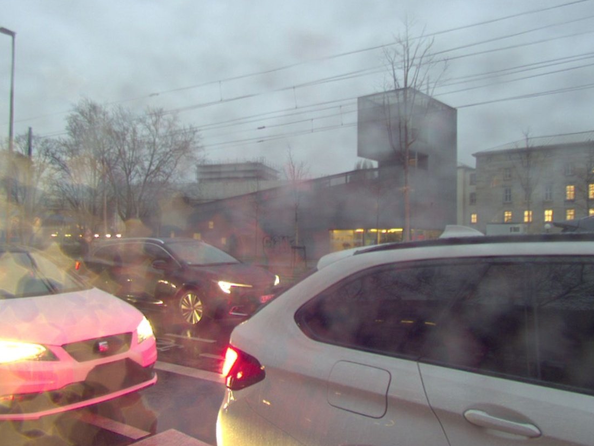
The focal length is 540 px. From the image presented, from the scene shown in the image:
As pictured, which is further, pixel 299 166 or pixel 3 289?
pixel 299 166

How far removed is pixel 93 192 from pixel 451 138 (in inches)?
1610

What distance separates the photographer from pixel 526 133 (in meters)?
21.0

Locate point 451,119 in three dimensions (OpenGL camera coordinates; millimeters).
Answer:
(13672, 8957, -49799)

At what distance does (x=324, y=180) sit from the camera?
158 feet

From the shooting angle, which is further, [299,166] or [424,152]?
[424,152]

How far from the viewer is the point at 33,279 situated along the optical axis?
599 centimetres

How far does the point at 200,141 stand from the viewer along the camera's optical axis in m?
77.0

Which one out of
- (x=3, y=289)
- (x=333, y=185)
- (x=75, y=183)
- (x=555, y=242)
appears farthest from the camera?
(x=75, y=183)

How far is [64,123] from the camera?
7424 cm

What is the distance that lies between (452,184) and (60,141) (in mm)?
42720

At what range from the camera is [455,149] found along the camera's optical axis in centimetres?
5059

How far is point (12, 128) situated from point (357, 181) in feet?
102

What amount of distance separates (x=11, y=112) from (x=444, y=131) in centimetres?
3787

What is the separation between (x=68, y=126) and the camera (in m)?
76.3

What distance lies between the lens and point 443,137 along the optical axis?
159 ft

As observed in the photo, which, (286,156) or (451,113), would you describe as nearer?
(286,156)

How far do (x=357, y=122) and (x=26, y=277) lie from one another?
4192 centimetres

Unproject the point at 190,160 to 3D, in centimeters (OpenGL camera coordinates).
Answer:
(-1568, 899, -7872)

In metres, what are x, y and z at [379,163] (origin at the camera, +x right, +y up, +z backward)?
(7.15, 5.10, -48.77)

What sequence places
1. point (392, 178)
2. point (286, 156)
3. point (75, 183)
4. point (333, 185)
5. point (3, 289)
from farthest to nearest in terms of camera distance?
point (75, 183) > point (333, 185) > point (392, 178) > point (286, 156) > point (3, 289)

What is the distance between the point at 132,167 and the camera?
6982 cm

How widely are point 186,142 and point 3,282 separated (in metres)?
73.2
